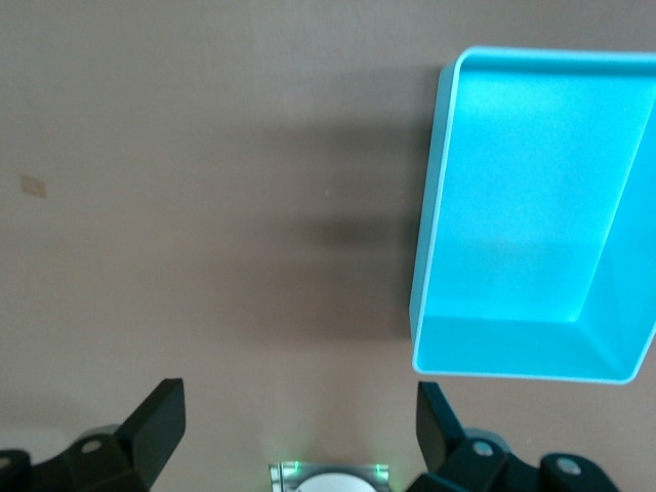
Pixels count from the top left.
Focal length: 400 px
1. Depth to the point at (265, 436), please. (in centimetres) Tell me briefly.
Estimated at 62.5 cm.
2. Need depth of the point at (66, 139) from the camera. (in centimetres) Answer in a sentence.
I'd estimate 44.9 cm.
3. How far does the camera sit from the point at (296, 371) in centimetres? Tell me briefly.
Roughly 57.0 cm.
4. Which object has the greater depth, the point at (155, 43) or the point at (24, 346)? Answer in a sentence.
The point at (24, 346) is the farther one.
